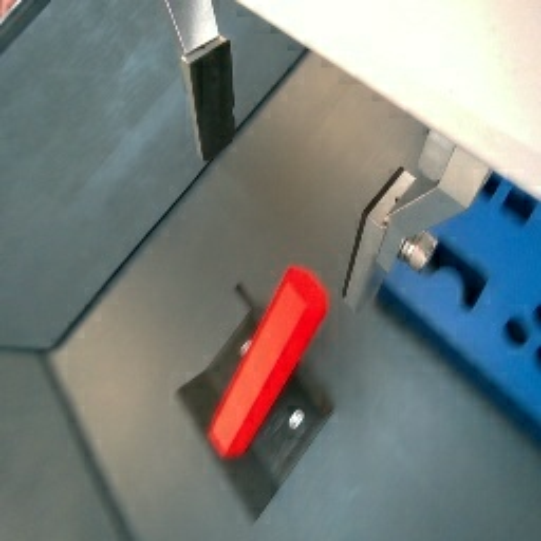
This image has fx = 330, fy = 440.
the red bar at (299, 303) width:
37 mm
